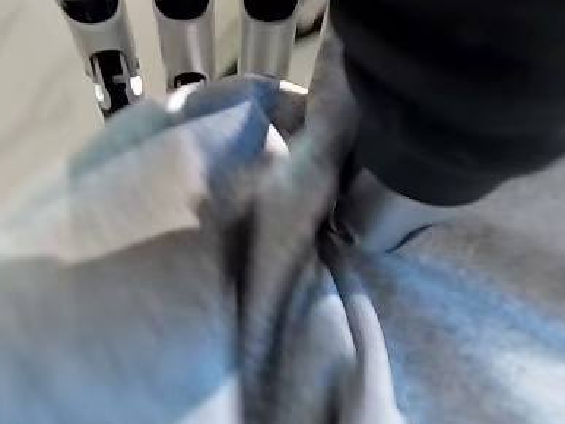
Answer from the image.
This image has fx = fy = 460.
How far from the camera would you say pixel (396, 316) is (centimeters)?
10.3 cm
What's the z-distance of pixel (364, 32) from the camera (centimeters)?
6.3 cm
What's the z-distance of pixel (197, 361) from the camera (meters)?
0.083 m
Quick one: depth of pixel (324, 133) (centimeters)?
10.4 cm
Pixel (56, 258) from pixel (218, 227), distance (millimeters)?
34 mm
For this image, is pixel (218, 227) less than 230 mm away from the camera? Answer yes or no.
yes
